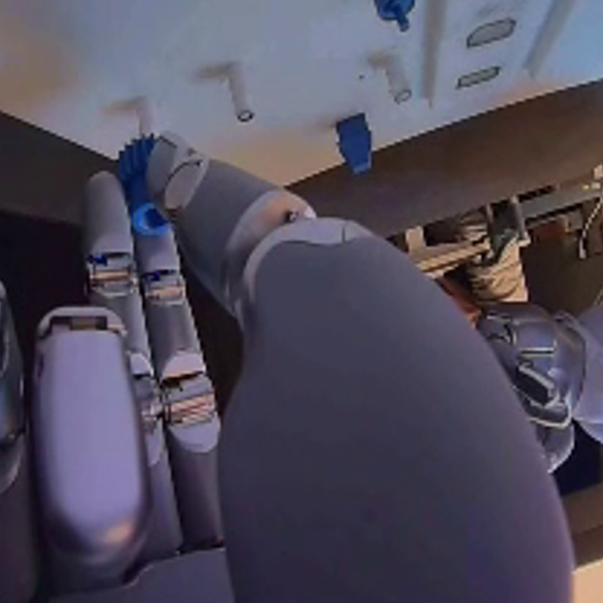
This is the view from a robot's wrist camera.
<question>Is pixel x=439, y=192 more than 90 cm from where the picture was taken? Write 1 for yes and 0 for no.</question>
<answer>0</answer>
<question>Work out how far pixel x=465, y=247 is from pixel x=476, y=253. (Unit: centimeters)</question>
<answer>7.5 cm</answer>
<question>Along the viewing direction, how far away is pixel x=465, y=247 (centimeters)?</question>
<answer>156.2 cm</answer>
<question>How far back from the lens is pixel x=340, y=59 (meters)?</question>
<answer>0.161 m</answer>
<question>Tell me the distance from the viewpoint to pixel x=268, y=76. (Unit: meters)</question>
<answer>0.158 m</answer>
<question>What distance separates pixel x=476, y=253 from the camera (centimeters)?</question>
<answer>159.3 cm</answer>
